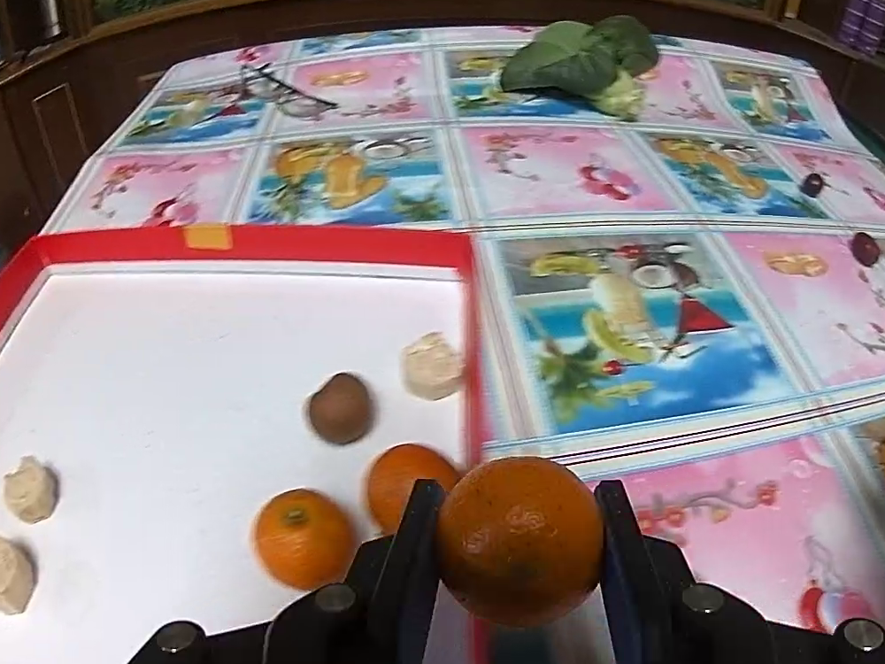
Prompt: If the screen darkens row by row starting at the top, which of the orange seen at [521, 541] or the brown round fruit seen at [342, 409] goes dark first?
Response: The brown round fruit

Prompt: Would `dist(the orange seen at [521, 541]) < dist(the brown round fruit seen at [342, 409])` evaluate to true, with dist measured from the camera?
Response: Yes

Prompt: Taking x as the pixel column, increasing rightward, which object would argmax over x return: the orange seen at [521, 541] or the brown round fruit seen at [342, 409]?
Response: The orange

Prompt: If the robot clears objects from left to right in the image, which does it pick first, the brown round fruit seen at [342, 409] or the orange seen at [521, 541]?
Response: The brown round fruit

Prompt: Would the camera flash's light be stronger by the time it reached the orange seen at [521, 541] than at the brown round fruit seen at [342, 409]?
Response: Yes

